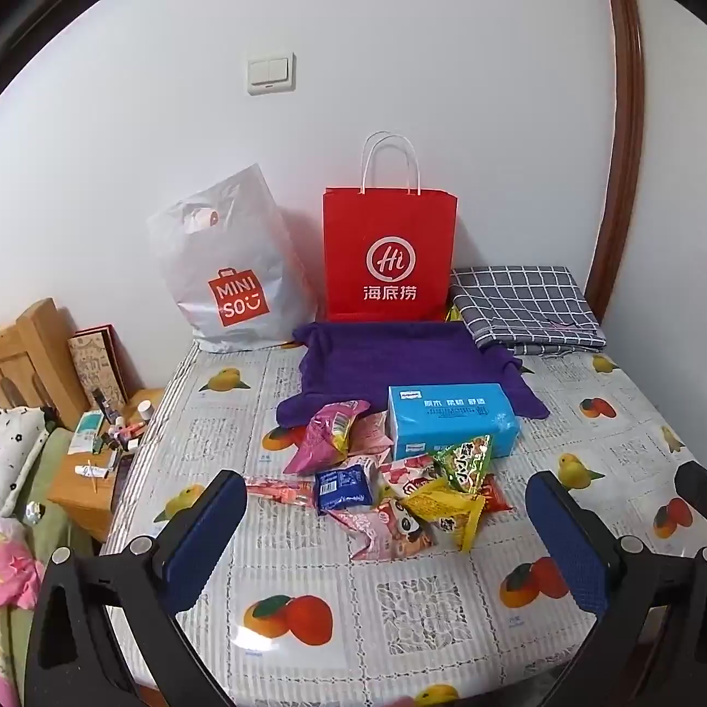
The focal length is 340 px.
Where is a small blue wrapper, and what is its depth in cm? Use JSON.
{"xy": [339, 489], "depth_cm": 34.3}
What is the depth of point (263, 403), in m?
0.479
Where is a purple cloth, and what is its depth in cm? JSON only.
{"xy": [352, 359], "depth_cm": 57.3}
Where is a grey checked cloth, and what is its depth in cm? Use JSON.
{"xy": [529, 308], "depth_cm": 66.2}
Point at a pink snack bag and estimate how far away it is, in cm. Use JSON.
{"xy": [321, 450], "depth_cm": 36.3}
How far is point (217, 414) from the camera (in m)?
0.450
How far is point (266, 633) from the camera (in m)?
0.222
